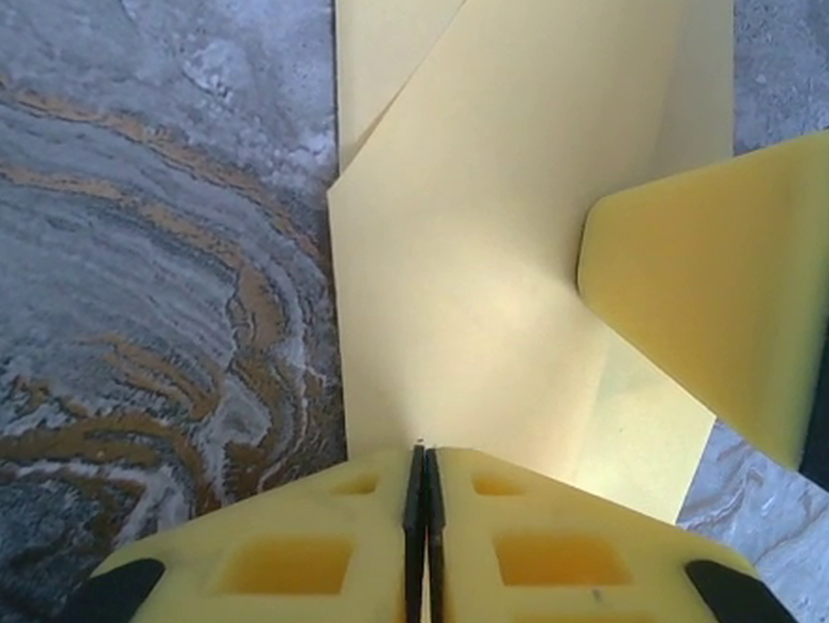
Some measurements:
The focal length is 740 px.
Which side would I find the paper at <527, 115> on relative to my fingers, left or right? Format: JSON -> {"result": "right"}
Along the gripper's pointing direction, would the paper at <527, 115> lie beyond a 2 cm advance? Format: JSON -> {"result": true}
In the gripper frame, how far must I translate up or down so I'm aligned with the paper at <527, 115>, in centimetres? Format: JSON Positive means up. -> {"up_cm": 3.8}
